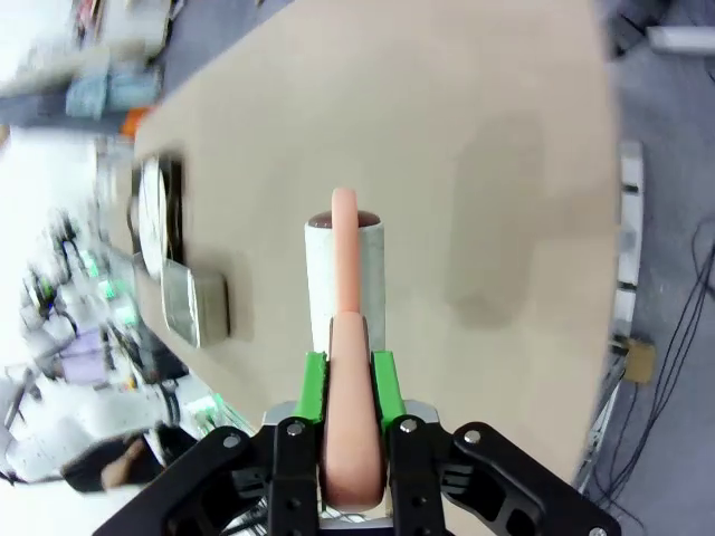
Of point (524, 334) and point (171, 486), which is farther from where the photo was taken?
point (524, 334)

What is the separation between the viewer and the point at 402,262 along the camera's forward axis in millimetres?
340

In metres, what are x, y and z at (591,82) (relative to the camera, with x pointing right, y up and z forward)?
(0.146, 0.122, 0.206)

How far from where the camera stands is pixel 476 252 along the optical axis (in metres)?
0.29

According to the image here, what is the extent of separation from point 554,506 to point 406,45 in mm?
340

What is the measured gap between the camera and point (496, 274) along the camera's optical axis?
278 mm

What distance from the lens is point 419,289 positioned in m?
0.33

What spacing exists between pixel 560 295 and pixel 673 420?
958 mm

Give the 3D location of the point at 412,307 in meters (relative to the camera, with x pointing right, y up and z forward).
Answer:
(0.045, -0.028, 0.337)

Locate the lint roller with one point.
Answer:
[323,286]

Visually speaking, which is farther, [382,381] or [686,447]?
[686,447]

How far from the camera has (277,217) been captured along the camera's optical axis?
1.545 feet

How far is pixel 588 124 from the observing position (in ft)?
0.70

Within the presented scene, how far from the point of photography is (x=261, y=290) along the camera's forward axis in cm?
51.5

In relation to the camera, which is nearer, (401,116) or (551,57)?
(551,57)

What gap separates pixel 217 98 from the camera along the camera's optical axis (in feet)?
1.88

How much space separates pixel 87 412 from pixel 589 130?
3.644 ft

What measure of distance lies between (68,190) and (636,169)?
16.039 feet
